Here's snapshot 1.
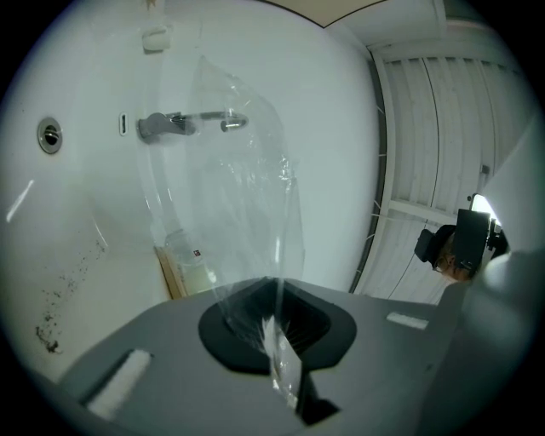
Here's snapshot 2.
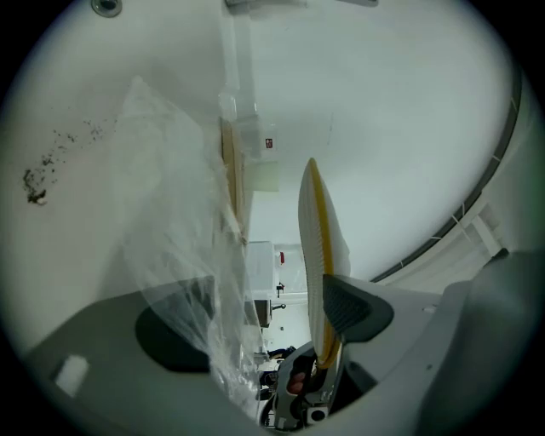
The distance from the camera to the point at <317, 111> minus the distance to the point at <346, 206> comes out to -25 cm.
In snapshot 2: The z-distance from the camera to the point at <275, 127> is 30 cm.
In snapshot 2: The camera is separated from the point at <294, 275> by 63 cm.
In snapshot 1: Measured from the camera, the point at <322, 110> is 53 cm away.
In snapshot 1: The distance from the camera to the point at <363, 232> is 131 cm.
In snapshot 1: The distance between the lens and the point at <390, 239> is 127 cm.
